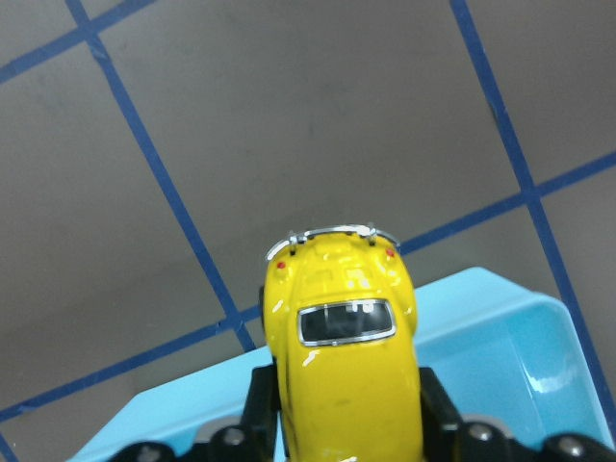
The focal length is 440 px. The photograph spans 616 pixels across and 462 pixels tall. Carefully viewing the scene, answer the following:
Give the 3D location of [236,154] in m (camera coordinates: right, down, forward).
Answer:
(-0.057, -0.054, 0.325)

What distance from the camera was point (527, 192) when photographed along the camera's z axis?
1.043ft

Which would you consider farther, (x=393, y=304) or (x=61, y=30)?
(x=61, y=30)

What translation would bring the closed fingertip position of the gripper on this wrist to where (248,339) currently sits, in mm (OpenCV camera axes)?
(-62, 28, 192)

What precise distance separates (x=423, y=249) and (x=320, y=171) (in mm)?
95

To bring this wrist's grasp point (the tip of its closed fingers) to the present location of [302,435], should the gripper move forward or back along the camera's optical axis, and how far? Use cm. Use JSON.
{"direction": "back", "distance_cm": 3.3}

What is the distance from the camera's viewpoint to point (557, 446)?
10.3 cm

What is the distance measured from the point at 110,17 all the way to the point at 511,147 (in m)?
0.30

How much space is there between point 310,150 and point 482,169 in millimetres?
123

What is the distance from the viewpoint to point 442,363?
0.34 meters

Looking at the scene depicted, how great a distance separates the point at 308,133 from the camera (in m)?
0.32

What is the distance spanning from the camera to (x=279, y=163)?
1.064 ft

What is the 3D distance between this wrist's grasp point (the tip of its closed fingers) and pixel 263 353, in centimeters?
18.6

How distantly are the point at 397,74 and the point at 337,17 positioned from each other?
5.6 centimetres

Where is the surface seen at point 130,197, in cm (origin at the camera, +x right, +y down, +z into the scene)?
(-13.8, -2.3, 33.6)

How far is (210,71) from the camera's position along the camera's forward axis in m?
0.32

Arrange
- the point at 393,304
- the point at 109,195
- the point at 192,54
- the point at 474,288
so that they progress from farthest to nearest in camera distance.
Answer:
the point at 109,195 > the point at 192,54 > the point at 474,288 > the point at 393,304

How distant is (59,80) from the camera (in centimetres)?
32.2

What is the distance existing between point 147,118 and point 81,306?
0.523ft

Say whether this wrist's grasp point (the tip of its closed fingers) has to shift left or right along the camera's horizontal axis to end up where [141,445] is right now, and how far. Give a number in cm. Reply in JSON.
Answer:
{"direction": "left", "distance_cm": 5.1}

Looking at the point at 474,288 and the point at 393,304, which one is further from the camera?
the point at 474,288

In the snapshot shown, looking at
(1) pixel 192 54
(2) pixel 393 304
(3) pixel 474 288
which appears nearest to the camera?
(2) pixel 393 304

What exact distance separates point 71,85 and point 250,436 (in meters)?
0.31

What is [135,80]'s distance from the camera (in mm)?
319

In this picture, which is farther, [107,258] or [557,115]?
[107,258]

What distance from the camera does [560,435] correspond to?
10.9 centimetres

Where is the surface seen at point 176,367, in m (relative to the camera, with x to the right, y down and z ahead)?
(-0.111, 0.113, 0.360)
